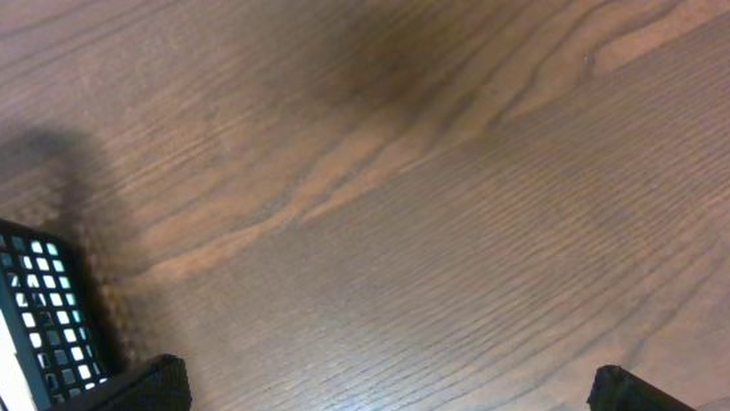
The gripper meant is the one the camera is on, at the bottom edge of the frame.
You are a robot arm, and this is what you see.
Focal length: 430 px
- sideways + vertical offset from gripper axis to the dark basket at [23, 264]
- 21.5 cm to the left, 4.8 cm down.
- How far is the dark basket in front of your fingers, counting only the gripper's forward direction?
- 14.8 cm.
